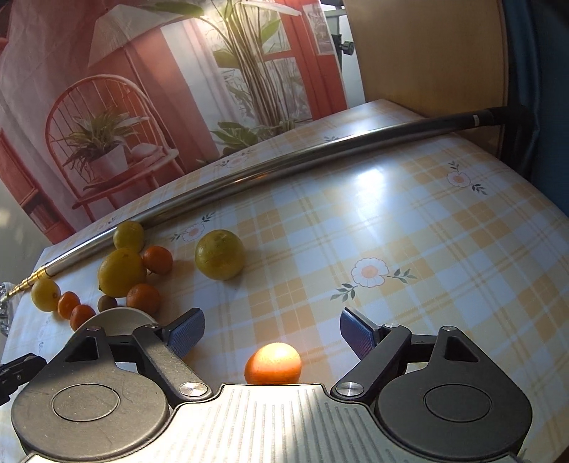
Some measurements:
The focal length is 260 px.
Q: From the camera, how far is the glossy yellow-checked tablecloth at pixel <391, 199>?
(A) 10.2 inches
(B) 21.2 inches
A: A
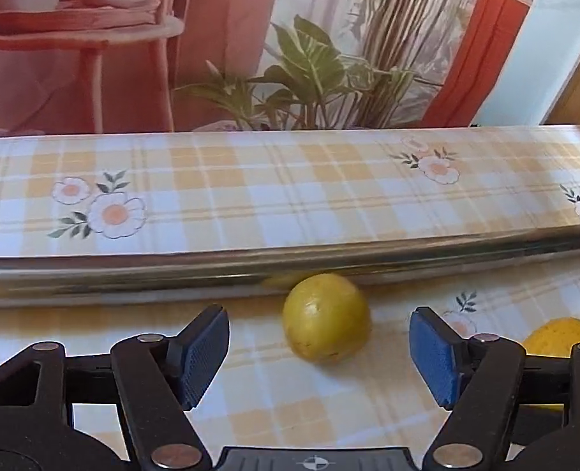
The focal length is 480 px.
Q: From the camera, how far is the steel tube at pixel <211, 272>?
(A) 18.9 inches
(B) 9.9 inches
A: B
